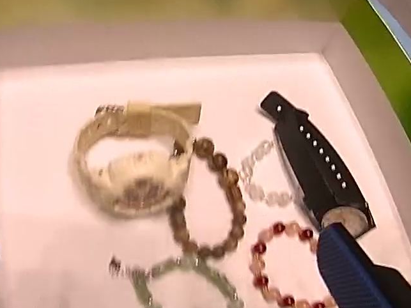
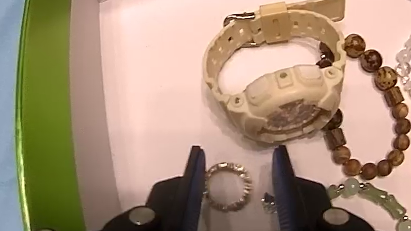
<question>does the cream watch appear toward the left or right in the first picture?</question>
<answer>left</answer>
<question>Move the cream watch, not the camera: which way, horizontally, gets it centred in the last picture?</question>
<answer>left</answer>
